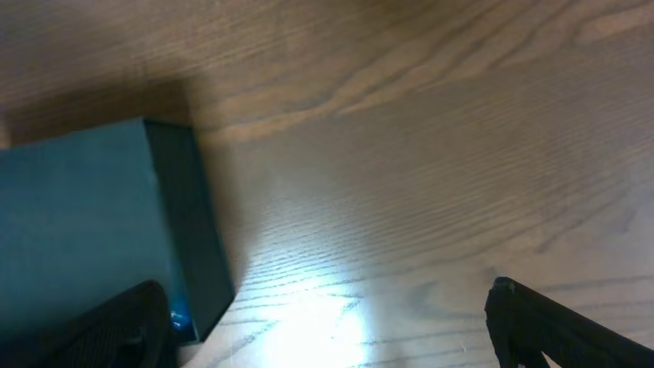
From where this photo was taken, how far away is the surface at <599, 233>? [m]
About 0.307 m
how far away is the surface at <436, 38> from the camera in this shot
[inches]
About 11.8 in
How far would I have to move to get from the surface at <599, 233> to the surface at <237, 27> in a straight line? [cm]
About 39.1 cm
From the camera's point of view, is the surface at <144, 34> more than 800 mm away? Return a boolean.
False
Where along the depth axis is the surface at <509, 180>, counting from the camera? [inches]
About 12.1 in
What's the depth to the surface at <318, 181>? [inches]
About 12.6 in
